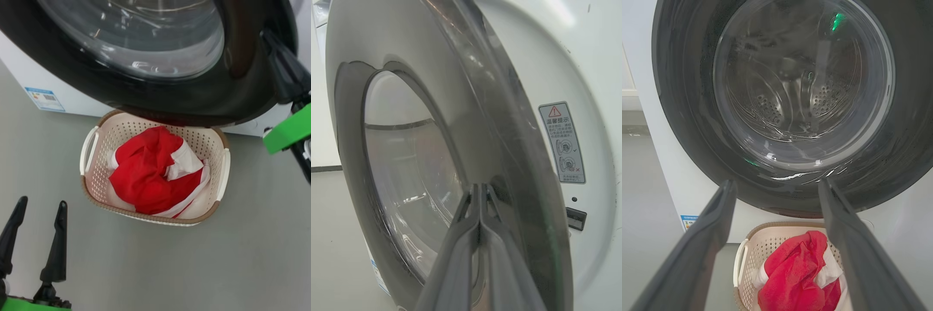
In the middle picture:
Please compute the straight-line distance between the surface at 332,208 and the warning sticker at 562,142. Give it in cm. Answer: 125.6
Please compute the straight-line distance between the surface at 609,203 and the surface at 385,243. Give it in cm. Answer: 36.4
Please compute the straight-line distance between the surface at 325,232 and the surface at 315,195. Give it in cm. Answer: 41.9
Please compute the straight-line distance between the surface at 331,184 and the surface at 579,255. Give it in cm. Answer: 154.5
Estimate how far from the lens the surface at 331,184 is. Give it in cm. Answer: 140.2
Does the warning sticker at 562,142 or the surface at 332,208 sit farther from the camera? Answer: surface at 332,208
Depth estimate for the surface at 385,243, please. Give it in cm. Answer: 39.4
